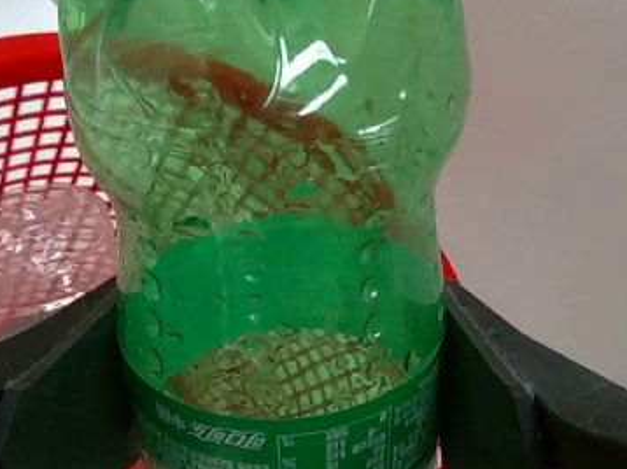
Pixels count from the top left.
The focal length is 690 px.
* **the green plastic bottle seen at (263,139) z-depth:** 0.10 meters
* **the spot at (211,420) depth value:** 0.11 meters
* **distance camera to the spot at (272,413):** 0.11 meters
